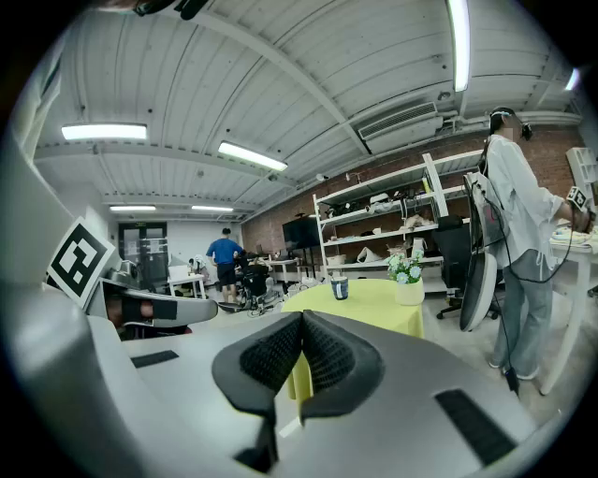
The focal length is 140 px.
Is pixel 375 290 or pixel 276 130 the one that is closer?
pixel 375 290

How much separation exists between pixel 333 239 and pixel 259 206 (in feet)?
13.03

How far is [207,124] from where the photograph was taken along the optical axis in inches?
68.56

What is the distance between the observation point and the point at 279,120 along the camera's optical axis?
199.8 cm

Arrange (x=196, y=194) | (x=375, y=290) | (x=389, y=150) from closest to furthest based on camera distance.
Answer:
(x=375, y=290) → (x=389, y=150) → (x=196, y=194)

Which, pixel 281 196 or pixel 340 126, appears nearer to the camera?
pixel 340 126

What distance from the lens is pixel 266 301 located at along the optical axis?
3.02m

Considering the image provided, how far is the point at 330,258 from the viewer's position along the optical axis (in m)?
2.77

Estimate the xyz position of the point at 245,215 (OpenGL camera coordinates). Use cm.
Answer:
(-250.0, 109.9, -638.7)

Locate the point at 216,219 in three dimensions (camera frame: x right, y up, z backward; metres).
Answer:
(-3.597, 0.863, -5.688)

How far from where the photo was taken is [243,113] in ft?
5.69

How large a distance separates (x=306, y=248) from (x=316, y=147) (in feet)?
7.99

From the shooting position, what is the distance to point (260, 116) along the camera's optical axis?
6.099 ft

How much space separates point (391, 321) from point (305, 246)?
326.0 centimetres

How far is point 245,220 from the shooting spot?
622.5 cm

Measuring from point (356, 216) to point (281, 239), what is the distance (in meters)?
2.93

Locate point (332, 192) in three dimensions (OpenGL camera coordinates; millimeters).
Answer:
(873, 1220, -3535)

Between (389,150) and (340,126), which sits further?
(389,150)

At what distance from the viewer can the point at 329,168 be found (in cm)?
367.7

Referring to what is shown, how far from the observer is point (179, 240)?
16.200ft

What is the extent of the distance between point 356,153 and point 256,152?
2.42 metres

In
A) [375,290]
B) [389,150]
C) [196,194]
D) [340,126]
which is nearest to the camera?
[375,290]

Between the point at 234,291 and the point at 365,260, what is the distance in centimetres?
292.1
